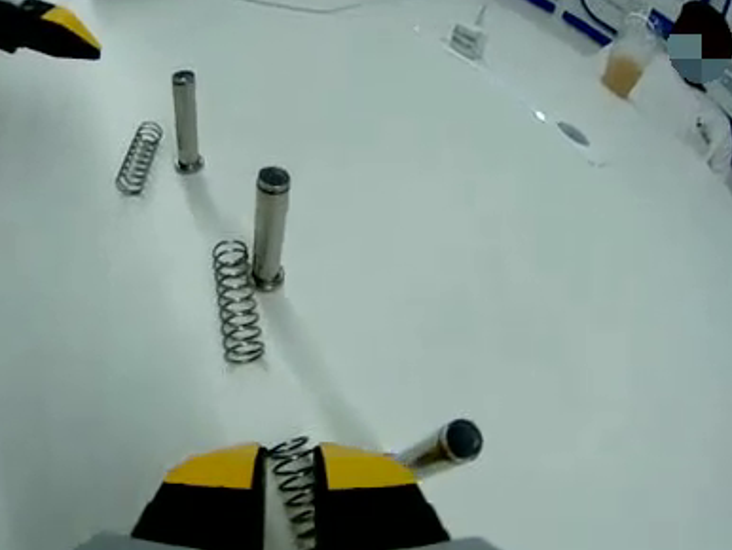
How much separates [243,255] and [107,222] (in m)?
0.073

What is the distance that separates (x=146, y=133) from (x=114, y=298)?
0.413 ft

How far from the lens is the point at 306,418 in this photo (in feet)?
0.461

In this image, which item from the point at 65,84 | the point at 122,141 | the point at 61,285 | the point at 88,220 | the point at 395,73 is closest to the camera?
the point at 61,285

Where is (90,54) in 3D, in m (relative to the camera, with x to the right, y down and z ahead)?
(-0.150, -0.126, 0.159)

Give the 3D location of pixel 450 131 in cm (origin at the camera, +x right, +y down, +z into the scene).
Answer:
(6.9, -11.0, 29.4)

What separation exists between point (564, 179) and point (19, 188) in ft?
1.297

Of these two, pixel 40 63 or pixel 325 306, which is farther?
pixel 40 63

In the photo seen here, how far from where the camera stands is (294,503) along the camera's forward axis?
120 millimetres

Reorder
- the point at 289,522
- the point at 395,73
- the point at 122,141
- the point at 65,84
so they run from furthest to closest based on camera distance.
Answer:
the point at 395,73, the point at 65,84, the point at 122,141, the point at 289,522

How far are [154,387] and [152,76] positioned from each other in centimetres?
25.5

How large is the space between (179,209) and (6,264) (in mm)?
96

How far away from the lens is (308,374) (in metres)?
0.151

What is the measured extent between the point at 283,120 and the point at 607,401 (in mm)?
263

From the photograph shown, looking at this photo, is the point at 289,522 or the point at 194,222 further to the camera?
the point at 194,222

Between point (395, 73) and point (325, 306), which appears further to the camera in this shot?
point (395, 73)

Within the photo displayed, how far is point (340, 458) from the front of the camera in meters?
0.101

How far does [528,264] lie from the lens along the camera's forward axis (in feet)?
0.734

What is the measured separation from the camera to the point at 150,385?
12.9 centimetres

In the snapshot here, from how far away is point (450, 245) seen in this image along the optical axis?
216 millimetres

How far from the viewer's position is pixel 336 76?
0.310 m

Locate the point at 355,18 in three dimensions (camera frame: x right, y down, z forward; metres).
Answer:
(0.000, -0.330, 0.441)

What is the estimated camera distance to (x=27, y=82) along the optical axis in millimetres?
225
